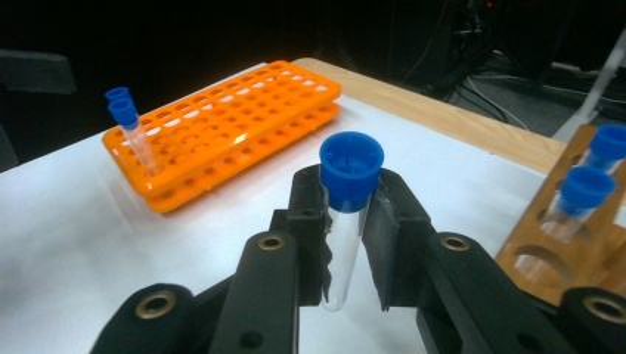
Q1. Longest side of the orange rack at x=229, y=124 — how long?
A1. 9.4 inches

